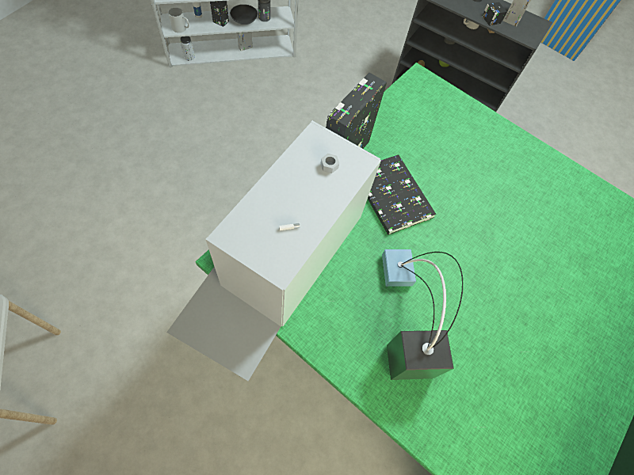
Q1. What depth would a depth sensor at the camera report for the box @ <358, 111>, in centimetres? No need to be exact.
A1. The camera is 113 cm from the box @ <358, 111>.

Q2. Along the viewing direction, how far away is the nut @ <330, 159>, in centimetres? No need to be exact.
A2. It's 101 cm away.

Q3. Is the camera more than 300 cm away from the book @ <398, 197>?
A3. Nope.

Q4. Out of pixel <405, 184> and pixel <334, 150>, which is closer in?
A4. Pretty sure it's pixel <334, 150>.

Q5. depth of pixel <598, 427>
(Unit: centimetres) No need to be exact.
A5. That's 107 cm.

Q6. Estimate the real-world distance between the book @ <398, 197> and the nut @ <330, 159>. (Unit: centimetres) No need to be exact.
A6. Roughly 37 cm.

Q7. i need the depth for pixel <378, 213>
(Unit: centimetres) No need to be exact.
A7. Around 128 cm.

